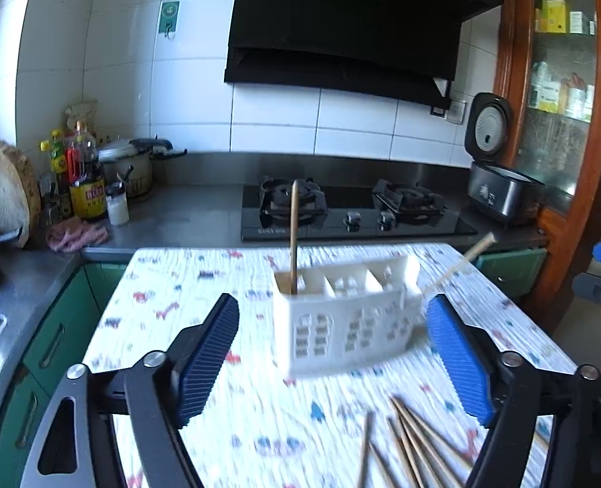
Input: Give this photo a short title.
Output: Chopsticks and Caddy in a Kitchen
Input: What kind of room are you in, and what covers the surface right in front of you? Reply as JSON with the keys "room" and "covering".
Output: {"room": "kitchen", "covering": "white cloth with a small multicoloured print"}
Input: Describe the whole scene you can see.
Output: Two black gripper arms, one with a blue pad, reach over a table covered in a white printed cloth, where a white slotted holder stands near a group of loose wooden sticks. Behind it is a dark counter with a two-burner gas stove, a pot and bottles on the left, and an open-lidded cooker on the right. The wall has white tiles, and there are green cabinets below and a wooden glass-fronted cabinet to the right.
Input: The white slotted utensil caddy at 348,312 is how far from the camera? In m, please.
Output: roughly 0.331m
